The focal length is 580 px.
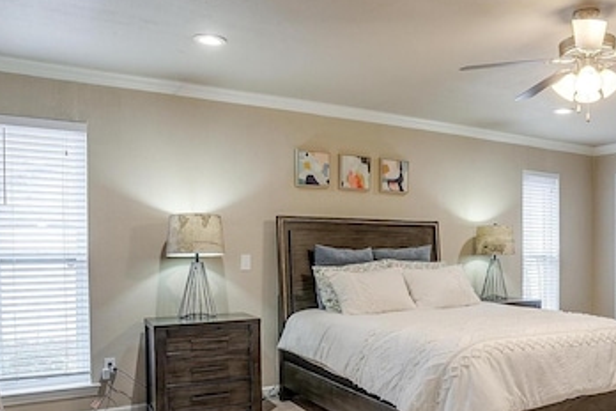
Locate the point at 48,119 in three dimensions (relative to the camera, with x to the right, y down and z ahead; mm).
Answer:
(-1708, -551, 4233)

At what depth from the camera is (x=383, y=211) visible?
531cm

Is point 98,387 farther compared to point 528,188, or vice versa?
point 528,188

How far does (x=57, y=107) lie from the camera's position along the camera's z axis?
14.0 feet

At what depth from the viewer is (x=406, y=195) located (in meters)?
5.42

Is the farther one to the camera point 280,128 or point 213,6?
point 280,128

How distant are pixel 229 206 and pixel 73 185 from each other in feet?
3.57

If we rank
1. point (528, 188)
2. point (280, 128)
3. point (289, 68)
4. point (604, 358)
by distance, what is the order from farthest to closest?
point (528, 188) → point (280, 128) → point (289, 68) → point (604, 358)

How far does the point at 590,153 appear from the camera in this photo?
6564 millimetres

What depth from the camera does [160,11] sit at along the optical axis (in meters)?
3.23

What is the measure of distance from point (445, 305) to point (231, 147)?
2.10 metres

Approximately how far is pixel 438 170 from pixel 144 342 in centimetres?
308

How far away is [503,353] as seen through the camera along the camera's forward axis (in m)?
2.73

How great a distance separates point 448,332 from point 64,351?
2.69 metres

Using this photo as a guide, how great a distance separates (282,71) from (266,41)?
579mm

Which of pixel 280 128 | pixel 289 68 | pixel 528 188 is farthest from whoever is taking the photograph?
pixel 528 188

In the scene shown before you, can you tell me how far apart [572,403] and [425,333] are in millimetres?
917

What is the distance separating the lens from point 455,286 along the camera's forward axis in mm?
4531

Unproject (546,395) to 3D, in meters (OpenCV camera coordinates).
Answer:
(1.24, 0.99, 2.78)

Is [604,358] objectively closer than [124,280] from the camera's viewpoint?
Yes

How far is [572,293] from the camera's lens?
6.34m

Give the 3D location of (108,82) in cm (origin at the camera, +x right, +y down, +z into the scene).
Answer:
(-137, -84, 440)

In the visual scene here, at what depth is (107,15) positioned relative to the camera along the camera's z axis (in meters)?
3.31
